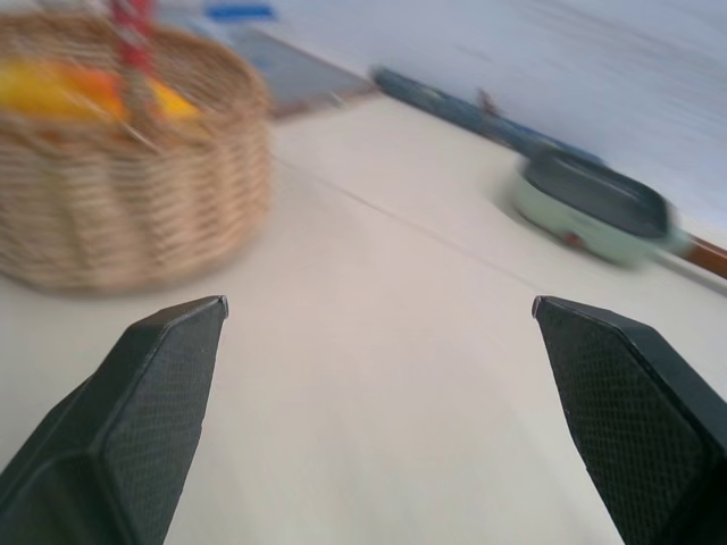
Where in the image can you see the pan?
(591,209)

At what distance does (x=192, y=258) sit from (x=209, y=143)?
0.235ft

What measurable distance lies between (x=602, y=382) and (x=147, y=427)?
0.240 feet

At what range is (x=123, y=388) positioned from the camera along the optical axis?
0.204 feet

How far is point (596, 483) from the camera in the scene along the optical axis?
0.077m

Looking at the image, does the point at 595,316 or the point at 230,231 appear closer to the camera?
the point at 595,316

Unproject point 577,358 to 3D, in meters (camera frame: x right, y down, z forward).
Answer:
(0.042, 0.016, 0.085)

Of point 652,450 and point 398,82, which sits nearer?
point 652,450

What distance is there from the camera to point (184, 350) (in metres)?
0.079

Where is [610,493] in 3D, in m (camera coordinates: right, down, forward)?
(0.042, 0.037, 0.073)

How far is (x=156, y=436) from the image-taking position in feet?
0.218

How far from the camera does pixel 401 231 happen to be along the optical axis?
0.401m

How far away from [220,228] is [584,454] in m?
0.241

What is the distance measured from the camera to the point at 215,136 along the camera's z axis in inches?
9.27

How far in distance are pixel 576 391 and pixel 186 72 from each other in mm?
373

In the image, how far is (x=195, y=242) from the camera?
0.264 m

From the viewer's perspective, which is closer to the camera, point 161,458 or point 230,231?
point 161,458

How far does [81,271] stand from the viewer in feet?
0.767
